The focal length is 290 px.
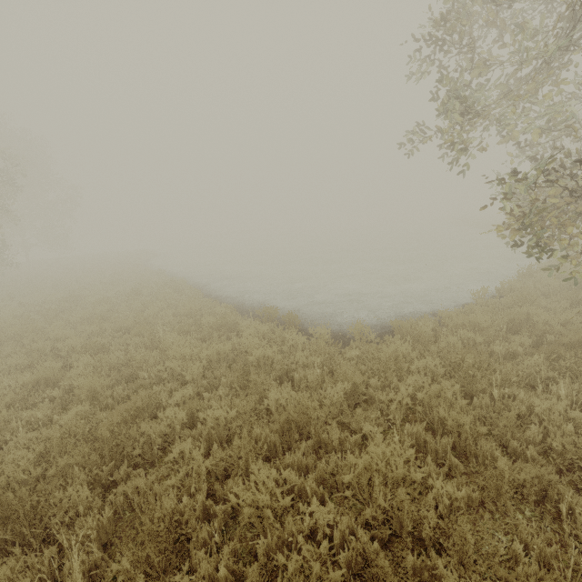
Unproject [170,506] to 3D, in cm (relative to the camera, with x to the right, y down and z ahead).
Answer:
(-125, 224, 303)

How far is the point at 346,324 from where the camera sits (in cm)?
866

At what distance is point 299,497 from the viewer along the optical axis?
337 cm

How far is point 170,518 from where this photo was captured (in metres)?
3.06

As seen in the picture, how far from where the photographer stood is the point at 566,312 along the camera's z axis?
6770 mm

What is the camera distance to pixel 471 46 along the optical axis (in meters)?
6.32

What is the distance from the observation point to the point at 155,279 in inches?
659

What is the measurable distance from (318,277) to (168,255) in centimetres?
2544

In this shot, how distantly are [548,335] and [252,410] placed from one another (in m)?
6.17

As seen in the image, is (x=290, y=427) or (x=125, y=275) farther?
(x=125, y=275)

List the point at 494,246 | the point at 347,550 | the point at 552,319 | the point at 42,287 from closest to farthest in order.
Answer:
the point at 347,550, the point at 552,319, the point at 42,287, the point at 494,246

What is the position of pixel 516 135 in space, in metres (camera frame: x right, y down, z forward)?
(4.49, -3.10, 5.78)

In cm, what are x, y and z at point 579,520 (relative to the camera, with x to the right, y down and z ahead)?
(250, 199, 252)

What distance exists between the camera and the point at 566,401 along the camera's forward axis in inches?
149

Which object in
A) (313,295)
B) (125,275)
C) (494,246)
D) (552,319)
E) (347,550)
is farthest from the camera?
(494,246)

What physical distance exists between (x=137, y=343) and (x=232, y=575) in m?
6.10

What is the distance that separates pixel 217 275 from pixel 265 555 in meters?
17.1

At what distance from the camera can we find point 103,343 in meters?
7.35

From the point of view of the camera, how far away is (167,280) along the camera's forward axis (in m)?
15.7

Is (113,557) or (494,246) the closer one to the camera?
(113,557)

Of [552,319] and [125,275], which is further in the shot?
[125,275]
